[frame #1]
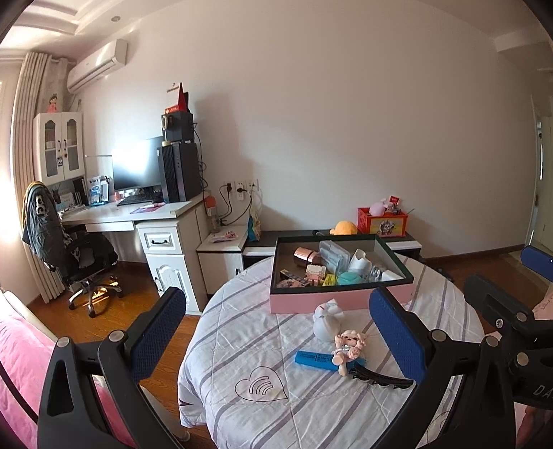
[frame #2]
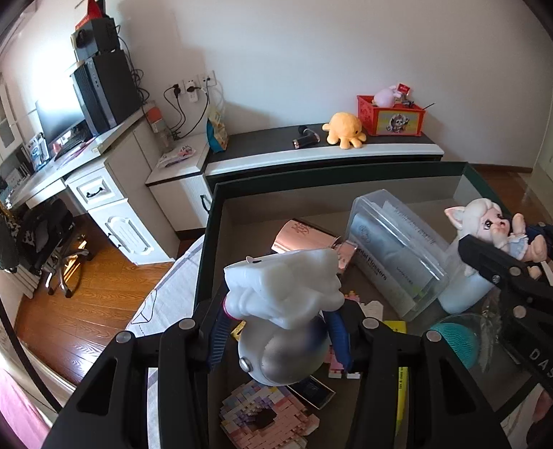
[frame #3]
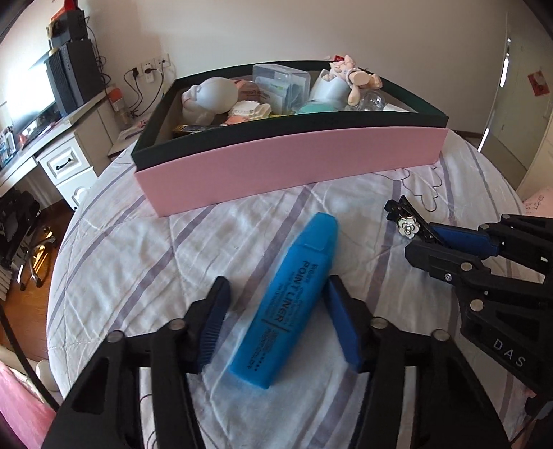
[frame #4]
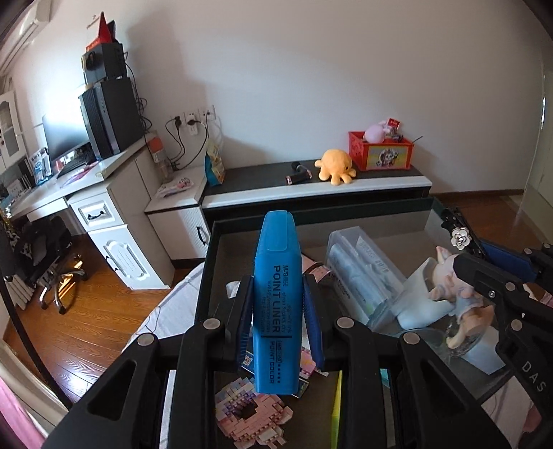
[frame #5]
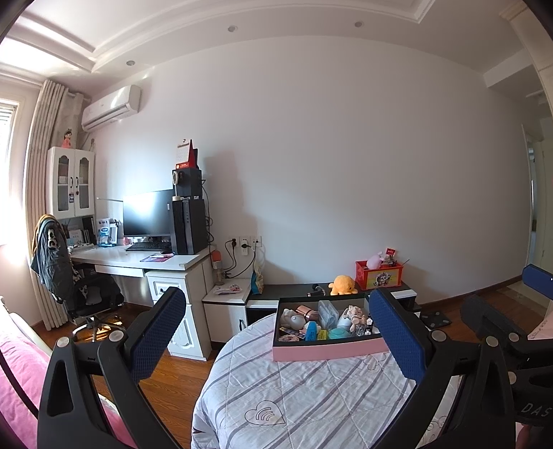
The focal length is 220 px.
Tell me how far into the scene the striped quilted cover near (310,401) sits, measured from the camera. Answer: Looks like 0.30 m.
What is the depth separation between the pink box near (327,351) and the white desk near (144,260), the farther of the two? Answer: 0.82 m.
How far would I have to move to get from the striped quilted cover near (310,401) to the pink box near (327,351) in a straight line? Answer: roughly 0.14 m
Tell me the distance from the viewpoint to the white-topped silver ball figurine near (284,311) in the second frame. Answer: The white-topped silver ball figurine near (284,311) in the second frame sits about 0.07 m away.
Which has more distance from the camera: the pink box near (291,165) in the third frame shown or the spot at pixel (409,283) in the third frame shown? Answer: Looks like the pink box near (291,165) in the third frame shown.
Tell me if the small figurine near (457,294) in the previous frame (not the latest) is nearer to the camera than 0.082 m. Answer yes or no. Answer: no
